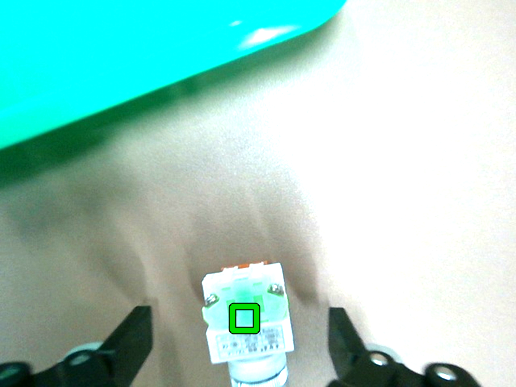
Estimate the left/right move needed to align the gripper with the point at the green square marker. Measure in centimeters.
Should be 0.4 cm right.
